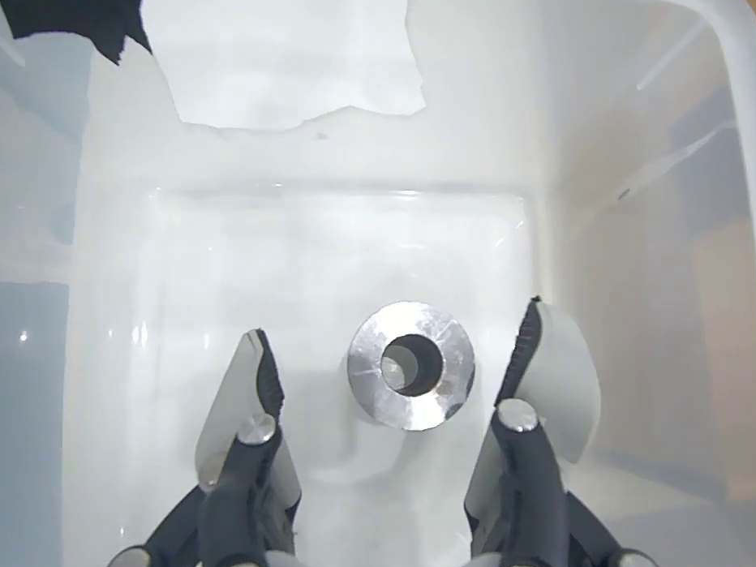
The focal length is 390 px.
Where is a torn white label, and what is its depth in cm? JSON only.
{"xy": [285, 54], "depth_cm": 10.3}
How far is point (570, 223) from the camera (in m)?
0.153
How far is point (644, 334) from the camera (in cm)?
11.3
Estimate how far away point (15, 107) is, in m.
0.099
